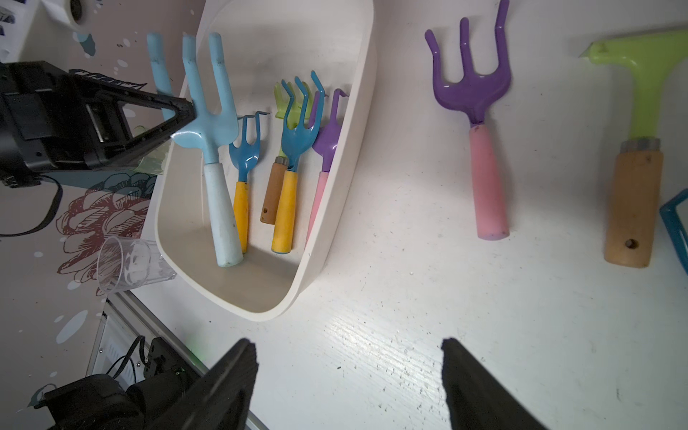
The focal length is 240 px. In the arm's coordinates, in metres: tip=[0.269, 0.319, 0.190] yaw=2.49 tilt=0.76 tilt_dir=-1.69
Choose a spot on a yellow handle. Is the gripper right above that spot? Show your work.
Yellow handle: at (283, 236)
Spot straight below the gripper: (418, 293)
Gap right in the picture ≈ -0.159 m
Gap up in the picture ≈ 0.059 m
Picture right, in the arm's axes = (cos(yaw), sin(yaw)) = (cos(2.49), sin(2.49)) = (-0.795, 0.606)
Picture up, in the arm's axes = (-sin(yaw), cos(yaw)) = (-0.606, -0.795)
Move = gap right · picture right + gap up · picture up = -0.159 · (-0.795, 0.606) + 0.059 · (-0.606, -0.795) = (0.091, -0.143) m
Target = tip + move = (0.269, 0.319) + (0.091, -0.143) = (0.360, 0.176) m
Distance to move = √(0.091² + (-0.143)²) = 0.169 m
Lined up (within 0.02 m)? 0.169 ≥ 0.02, so no
